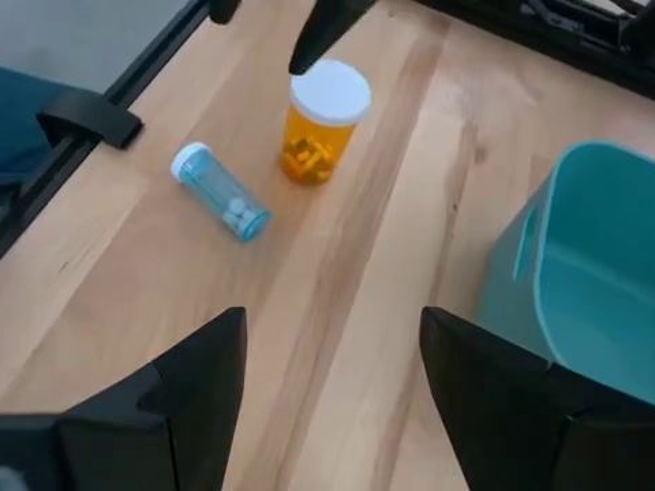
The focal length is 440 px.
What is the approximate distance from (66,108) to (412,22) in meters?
0.297

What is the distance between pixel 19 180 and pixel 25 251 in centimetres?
4.7

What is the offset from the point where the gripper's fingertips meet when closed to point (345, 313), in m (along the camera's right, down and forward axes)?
(0.009, 0.020, 0.144)

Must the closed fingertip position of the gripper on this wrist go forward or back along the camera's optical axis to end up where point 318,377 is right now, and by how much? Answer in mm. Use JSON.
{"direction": "forward", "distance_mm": 123}

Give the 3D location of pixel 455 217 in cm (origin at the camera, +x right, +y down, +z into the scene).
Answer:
(8.5, -1.9, 30.6)

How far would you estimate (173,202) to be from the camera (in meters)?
0.259

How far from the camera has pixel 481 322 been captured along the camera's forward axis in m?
0.259

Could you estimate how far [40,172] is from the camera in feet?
0.811

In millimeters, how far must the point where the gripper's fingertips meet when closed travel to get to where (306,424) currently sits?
132

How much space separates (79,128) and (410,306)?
22.9 cm

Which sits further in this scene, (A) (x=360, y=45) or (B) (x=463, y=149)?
(A) (x=360, y=45)

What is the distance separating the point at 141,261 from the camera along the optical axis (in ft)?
0.781

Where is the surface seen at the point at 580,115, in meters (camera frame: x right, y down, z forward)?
(0.212, -0.110, 0.390)

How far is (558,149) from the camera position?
1.190ft

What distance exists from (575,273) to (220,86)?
0.273 m

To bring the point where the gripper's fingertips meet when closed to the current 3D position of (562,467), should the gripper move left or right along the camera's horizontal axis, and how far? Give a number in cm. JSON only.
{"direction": "right", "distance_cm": 3.0}

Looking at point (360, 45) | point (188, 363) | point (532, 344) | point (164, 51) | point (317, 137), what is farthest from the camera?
point (360, 45)

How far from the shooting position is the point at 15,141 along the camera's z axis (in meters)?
0.490

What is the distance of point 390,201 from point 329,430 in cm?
15.0

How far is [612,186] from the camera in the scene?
0.264m

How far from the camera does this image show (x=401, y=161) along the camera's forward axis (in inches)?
12.51

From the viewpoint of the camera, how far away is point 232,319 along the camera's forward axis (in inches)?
3.76

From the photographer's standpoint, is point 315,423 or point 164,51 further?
point 164,51

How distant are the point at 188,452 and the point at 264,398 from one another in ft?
0.539

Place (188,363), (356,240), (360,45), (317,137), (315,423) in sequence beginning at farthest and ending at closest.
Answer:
(360,45), (356,240), (317,137), (315,423), (188,363)

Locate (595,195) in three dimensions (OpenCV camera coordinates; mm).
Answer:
(155, -29, 270)
